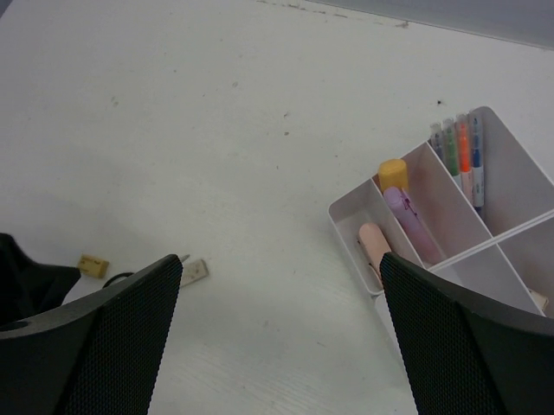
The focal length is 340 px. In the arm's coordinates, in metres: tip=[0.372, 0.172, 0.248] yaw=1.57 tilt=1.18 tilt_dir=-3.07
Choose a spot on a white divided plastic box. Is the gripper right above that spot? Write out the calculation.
White divided plastic box: pixel (499, 257)
Going straight down, the gripper lands at: (322, 291)
Offset right in the picture ≈ 0.141 m
Offset up in the picture ≈ 0.015 m
Picture right, in the arm's axes = (cos(yaw), sin(yaw)) = (cos(1.57), sin(1.57)) = (0.001, 1.000)
Picture up, in the arm's axes = (-sin(yaw), cos(yaw)) = (-1.000, 0.001)
Move = offset right × picture right + offset up × picture up = 0.141 × (0.001, 1.000) + 0.015 × (-1.000, 0.001) = (-0.015, 0.141) m
Goal = tip + move = (0.372, 0.172) + (-0.015, 0.141) = (0.357, 0.313) m
Distance to move = √((-0.015)² + 0.141²) = 0.142 m
Lined up (within 0.02 m)? 0.142 ≥ 0.02, so no
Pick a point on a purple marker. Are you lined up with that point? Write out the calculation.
Purple marker: pixel (396, 199)
Going straight down, the gripper lands at: (322, 291)
Offset right in the picture ≈ 0.071 m
Offset up in the picture ≈ 0.066 m
Picture right, in the arm's axes = (cos(yaw), sin(yaw)) = (cos(1.57), sin(1.57)) = (0.001, 1.000)
Picture up, in the arm's axes = (-sin(yaw), cos(yaw)) = (-1.000, 0.001)
Move = offset right × picture right + offset up × picture up = 0.071 × (0.001, 1.000) + 0.066 × (-1.000, 0.001) = (-0.066, 0.071) m
Goal = tip + move = (0.372, 0.172) + (-0.066, 0.071) = (0.306, 0.243) m
Distance to move = √((-0.066)² + 0.071²) = 0.097 m
Lined up (within 0.02 m)? 0.097 ≥ 0.02, so no
